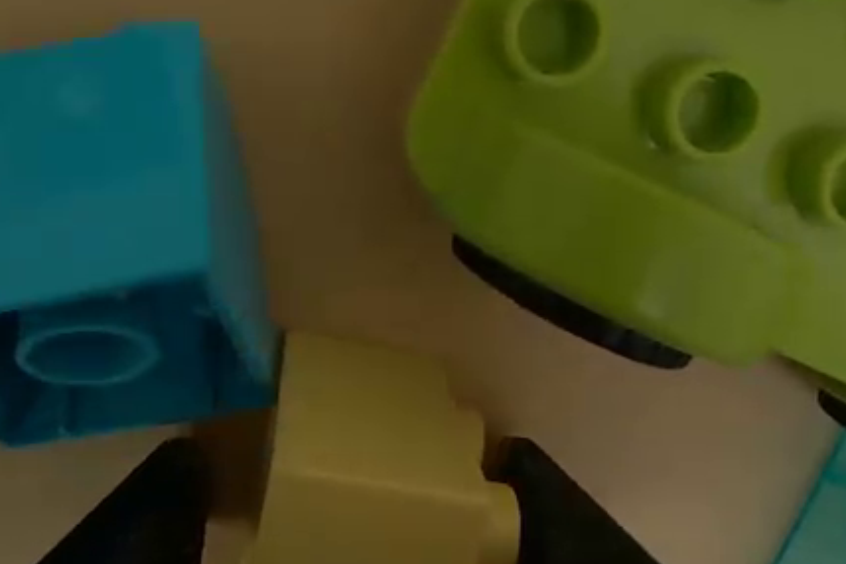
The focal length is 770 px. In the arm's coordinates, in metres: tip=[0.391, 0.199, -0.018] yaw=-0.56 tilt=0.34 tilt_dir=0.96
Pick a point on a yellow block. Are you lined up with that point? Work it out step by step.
Yellow block: pixel (365, 531)
Where the gripper would land: (346, 482)
Offset right in the picture ~ 0.002 m
Offset up in the picture ~ 0.007 m, ignoring height (the point only appears below the landing spot because of the viewpoint)
Picture right, in the arm's axes = (cos(yaw), sin(yaw)) = (cos(-0.56), sin(-0.56)) = (0.847, -0.531)
Picture up, in the arm's axes = (-sin(yaw), cos(yaw)) = (0.531, 0.847)
Move = offset right * picture right + offset up * picture up = 0.002 * (0.847, -0.531) + 0.007 * (0.531, 0.847) = (0.005, 0.005) m
Goal = tip + move = (0.391, 0.199) + (0.005, 0.005) = (0.396, 0.204) m
Distance to move = sqrt(0.005**2 + 0.005**2) = 0.007 m
Lined up (within 0.02 m)? 0.007 < 0.02, so yes
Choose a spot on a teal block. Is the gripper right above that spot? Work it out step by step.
Teal block: pixel (62, 217)
Where the gripper would land: (346, 482)
Offset right in the picture ~ -0.023 m
Offset up in the picture ~ 0.037 m
Picture right, in the arm's axes = (cos(yaw), sin(yaw)) = (cos(-0.56), sin(-0.56)) = (0.847, -0.531)
Picture up, in the arm's axes = (-sin(yaw), cos(yaw)) = (0.531, 0.847)
Move = offset right * picture right + offset up * picture up = -0.023 * (0.847, -0.531) + 0.037 * (0.531, 0.847) = (0.000, 0.044) m
Goal = tip + move = (0.391, 0.199) + (0.000, 0.044) = (0.391, 0.243) m
Distance to move = sqrt(0.000**2 + 0.044**2) = 0.044 m
Lined up (within 0.02 m)? 0.044 >= 0.02, so no
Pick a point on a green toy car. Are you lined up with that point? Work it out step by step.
Green toy car: pixel (681, 99)
Where the gripper would land: (346, 482)
Offset right in the picture ~ 0.030 m
Offset up in the picture ~ 0.046 m
Picture right, in the arm's axes = (cos(yaw), sin(yaw)) = (cos(-0.56), sin(-0.56)) = (0.847, -0.531)
Picture up, in the arm's axes = (-sin(yaw), cos(yaw)) = (0.531, 0.847)
Move = offset right * picture right + offset up * picture up = 0.030 * (0.847, -0.531) + 0.046 * (0.531, 0.847) = (0.050, 0.023) m
Goal = tip + move = (0.391, 0.199) + (0.050, 0.023) = (0.441, 0.222) m
Distance to move = sqrt(0.050**2 + 0.023**2) = 0.055 m
Lined up (within 0.02 m)? 0.055 >= 0.02, so no
